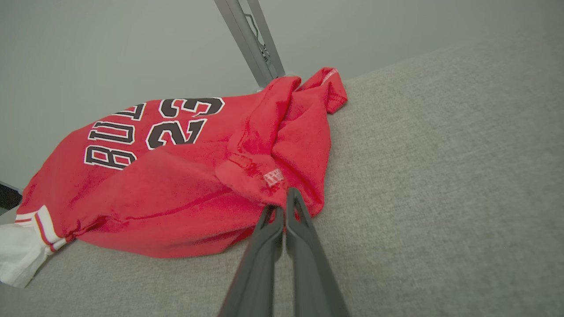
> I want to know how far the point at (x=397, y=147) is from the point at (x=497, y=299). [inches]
Around 3.8 inches.
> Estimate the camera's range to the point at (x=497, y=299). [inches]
Around 3.4 inches.
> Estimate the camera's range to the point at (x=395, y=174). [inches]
Around 5.5 inches.
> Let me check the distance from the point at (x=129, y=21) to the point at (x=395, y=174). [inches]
Around 20.7 inches.
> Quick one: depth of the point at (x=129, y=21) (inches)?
Around 15.6 inches.
